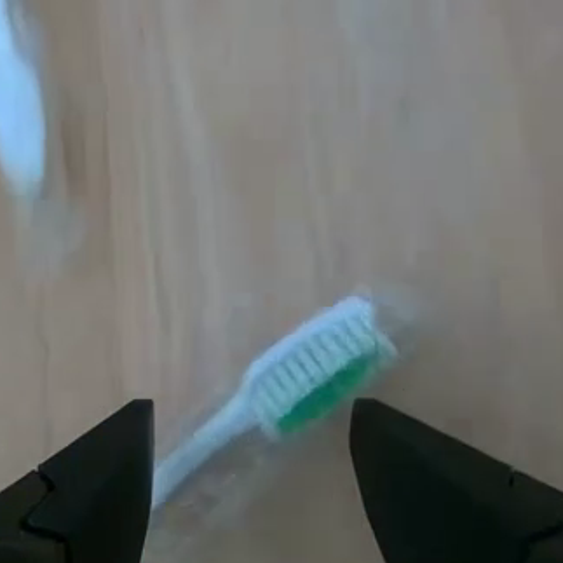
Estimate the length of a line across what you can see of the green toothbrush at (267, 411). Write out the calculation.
Real span ≈ 1.6 cm
Edge pixels: (243, 376), (284, 436)
Span in the image = sqrt((284 - 243)^2 + (436 - 376)^2) = 73 px
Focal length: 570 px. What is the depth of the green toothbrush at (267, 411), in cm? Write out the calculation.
Distance = focal length * real span / span in the image = 570 * 1.6 / 73 = 12.5 cm
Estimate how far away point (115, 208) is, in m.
0.139
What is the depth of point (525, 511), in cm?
6.3
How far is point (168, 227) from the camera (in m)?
0.135
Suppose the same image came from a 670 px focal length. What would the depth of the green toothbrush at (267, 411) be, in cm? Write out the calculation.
Distance = focal length * real span / span in the image = 670 * 1.6 / 73 = 14.7 cm
